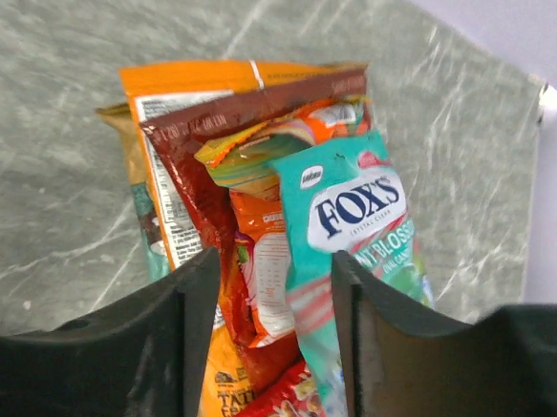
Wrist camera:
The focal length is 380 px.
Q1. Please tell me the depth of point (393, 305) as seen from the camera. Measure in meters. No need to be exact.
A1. 0.09 m

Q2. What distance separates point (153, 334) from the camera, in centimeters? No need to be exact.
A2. 8 cm

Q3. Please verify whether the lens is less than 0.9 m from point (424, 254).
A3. Yes

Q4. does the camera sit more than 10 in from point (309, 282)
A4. No

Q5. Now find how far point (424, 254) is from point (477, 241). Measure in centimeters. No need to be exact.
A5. 7 cm

